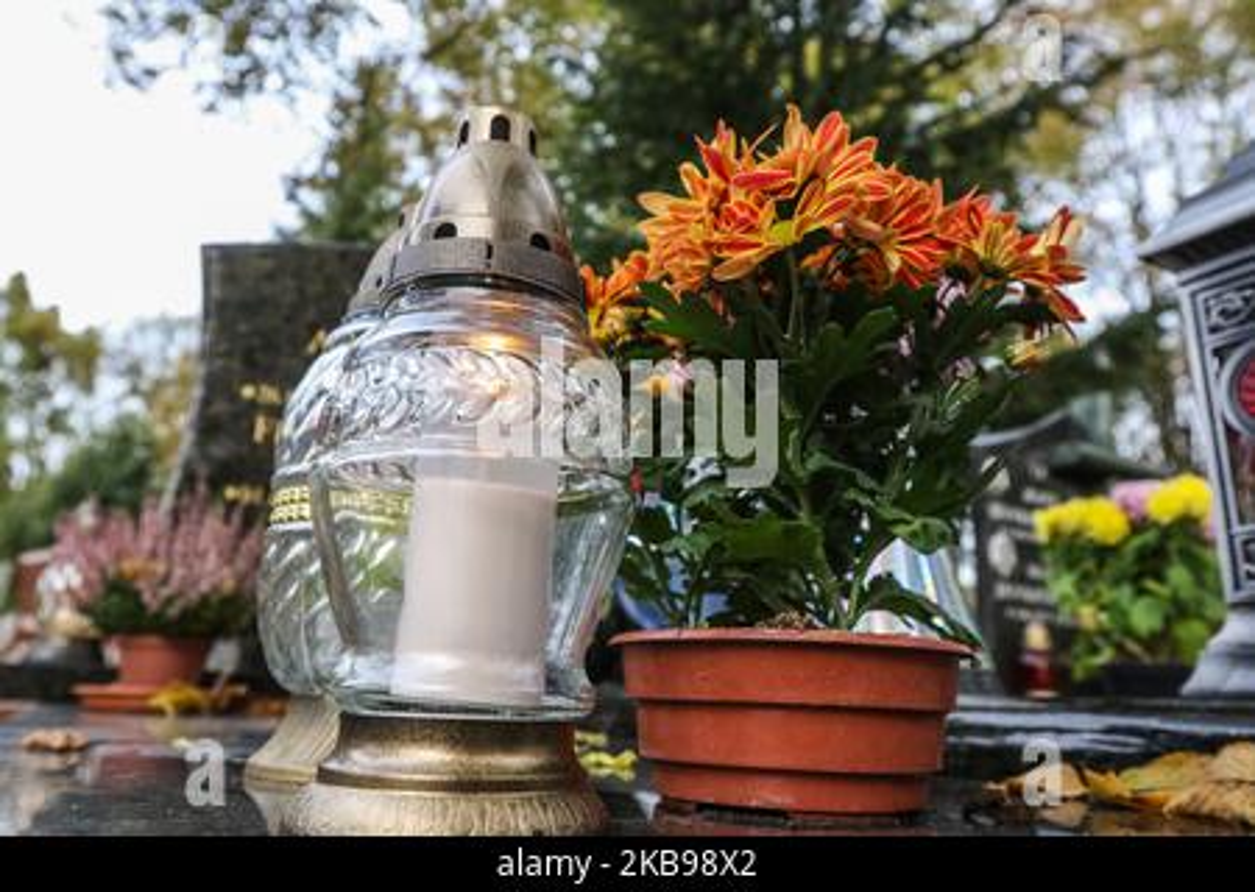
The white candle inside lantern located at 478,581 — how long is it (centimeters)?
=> That's around 9.6 centimeters.
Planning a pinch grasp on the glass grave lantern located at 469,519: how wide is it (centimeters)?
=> Approximately 12.8 centimeters.
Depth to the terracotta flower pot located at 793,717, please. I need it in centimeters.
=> Somewhere near 72.4 centimeters.
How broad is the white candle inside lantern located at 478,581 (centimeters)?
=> I'd say 5.6 centimeters.
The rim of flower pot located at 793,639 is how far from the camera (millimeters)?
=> The rim of flower pot located at 793,639 sits about 720 millimeters away.
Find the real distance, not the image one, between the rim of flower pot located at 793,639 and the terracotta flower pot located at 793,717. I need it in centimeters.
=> Best guess: 3.3 centimeters.
